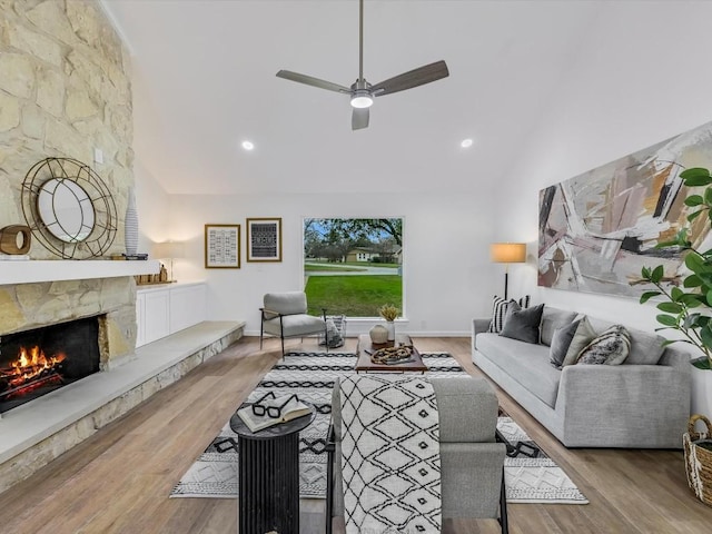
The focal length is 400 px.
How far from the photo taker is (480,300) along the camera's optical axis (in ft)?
22.2

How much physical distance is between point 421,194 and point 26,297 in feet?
17.7

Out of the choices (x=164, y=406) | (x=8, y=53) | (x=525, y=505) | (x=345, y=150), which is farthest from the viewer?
(x=345, y=150)

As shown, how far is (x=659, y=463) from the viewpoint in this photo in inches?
104

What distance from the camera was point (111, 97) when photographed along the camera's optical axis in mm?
3939

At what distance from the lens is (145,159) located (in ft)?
19.6

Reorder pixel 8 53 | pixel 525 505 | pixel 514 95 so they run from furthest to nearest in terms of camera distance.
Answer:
pixel 514 95 → pixel 8 53 → pixel 525 505

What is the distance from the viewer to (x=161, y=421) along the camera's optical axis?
10.9 ft

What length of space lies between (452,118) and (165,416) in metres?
4.72

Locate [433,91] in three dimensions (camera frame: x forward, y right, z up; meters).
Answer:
(4.84, 0.94, 2.13)

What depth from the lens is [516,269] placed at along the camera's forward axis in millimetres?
5973

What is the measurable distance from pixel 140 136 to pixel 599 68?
5638 mm

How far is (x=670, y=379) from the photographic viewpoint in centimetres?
274

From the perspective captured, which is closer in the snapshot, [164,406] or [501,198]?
[164,406]

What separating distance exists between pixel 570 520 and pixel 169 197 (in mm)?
6854

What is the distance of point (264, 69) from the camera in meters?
4.57

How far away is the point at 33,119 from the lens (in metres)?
2.97

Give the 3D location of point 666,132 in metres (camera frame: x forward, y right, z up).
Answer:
(3.08, 2.40, 1.04)

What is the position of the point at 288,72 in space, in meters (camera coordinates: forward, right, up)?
(3.10, -0.52, 1.51)

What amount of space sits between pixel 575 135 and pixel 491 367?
2707mm

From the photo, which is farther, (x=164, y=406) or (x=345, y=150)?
(x=345, y=150)

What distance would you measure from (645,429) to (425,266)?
4237 millimetres
